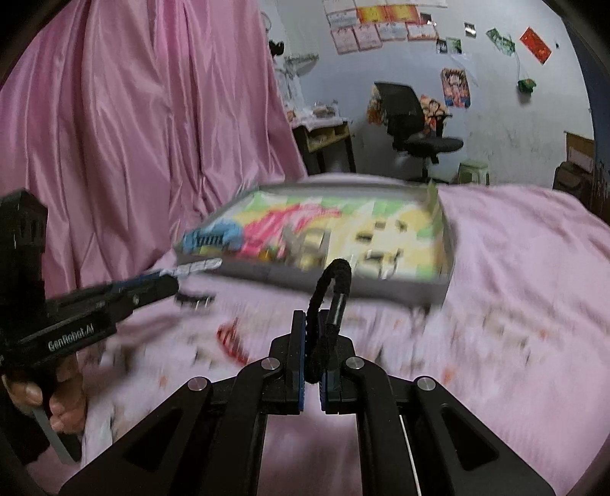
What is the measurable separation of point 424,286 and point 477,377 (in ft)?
0.291

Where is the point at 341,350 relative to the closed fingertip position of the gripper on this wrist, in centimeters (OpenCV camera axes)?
(1.3, 0.1, -4.1)

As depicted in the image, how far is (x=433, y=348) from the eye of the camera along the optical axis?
0.471ft

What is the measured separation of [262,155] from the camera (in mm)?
988

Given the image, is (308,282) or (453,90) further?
(453,90)

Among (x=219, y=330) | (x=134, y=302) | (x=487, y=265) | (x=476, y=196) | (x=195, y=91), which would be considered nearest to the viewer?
(x=134, y=302)

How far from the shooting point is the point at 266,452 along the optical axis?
102mm

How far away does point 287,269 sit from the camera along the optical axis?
0.729 ft

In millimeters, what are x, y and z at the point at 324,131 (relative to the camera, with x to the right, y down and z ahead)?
(112, -812, 1355)

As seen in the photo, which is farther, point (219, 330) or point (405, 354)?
point (219, 330)

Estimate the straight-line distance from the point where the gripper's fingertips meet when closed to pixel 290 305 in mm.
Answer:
83

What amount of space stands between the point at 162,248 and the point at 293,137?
29.85 inches

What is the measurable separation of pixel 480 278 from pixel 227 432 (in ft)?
0.847

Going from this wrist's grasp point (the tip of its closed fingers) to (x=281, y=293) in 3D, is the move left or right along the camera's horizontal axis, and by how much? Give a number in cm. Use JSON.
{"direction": "left", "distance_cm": 2.6}

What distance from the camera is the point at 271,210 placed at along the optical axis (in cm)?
41.9

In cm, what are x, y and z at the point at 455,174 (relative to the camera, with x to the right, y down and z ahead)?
(133.3, -73.9, 169.6)

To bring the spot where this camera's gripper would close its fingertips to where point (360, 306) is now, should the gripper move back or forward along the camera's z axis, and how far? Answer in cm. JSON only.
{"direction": "forward", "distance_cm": 6.9}

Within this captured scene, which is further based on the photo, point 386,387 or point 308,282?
point 308,282

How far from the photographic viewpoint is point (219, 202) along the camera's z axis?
81.4 cm

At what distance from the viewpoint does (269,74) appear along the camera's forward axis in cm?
89.4

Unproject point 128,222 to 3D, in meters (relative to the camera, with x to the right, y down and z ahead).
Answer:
(-0.405, -0.079, 0.415)

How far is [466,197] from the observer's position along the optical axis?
0.398 meters

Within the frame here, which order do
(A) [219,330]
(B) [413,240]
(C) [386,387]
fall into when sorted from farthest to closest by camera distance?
(B) [413,240] > (A) [219,330] > (C) [386,387]

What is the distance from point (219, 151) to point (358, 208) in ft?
2.539

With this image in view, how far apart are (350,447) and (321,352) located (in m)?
0.079

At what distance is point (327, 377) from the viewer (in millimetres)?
73

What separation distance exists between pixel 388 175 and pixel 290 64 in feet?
4.555
